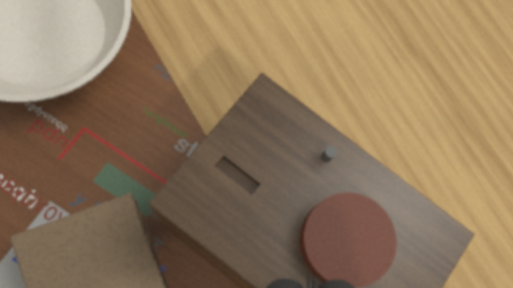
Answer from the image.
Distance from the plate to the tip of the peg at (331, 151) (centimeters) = 0.8
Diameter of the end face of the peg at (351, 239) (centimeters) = 3.5
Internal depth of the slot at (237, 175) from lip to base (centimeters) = 0.5
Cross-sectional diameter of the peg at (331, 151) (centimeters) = 0.5
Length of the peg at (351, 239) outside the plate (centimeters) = 0.8
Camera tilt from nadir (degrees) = 19
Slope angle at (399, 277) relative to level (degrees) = 0
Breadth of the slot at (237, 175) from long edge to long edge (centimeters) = 0.6
